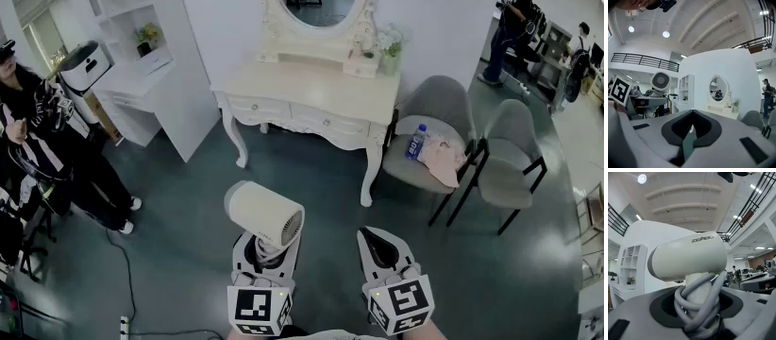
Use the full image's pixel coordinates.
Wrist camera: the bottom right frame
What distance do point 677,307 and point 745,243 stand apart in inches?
171.62

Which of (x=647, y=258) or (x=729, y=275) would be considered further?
(x=729, y=275)

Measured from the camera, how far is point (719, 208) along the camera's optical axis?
3.614m

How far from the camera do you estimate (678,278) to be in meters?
0.102

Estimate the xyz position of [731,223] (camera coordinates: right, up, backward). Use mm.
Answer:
(3637, 3113, -4232)

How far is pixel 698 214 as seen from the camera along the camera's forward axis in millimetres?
4381

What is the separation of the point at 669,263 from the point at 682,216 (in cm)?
569.4

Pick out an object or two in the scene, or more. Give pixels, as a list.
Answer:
- cord coils (699, 312)

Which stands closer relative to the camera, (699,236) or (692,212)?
(699,236)

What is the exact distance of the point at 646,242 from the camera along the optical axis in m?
1.556

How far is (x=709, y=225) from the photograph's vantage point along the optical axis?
547.5cm

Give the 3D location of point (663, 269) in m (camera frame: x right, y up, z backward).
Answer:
(-0.054, -0.024, -0.099)

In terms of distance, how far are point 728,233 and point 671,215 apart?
4.819 metres

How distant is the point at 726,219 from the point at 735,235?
2608 millimetres

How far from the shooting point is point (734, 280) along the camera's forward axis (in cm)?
320.3

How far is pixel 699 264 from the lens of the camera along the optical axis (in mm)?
88

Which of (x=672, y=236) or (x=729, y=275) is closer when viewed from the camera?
(x=672, y=236)

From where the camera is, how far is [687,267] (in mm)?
92
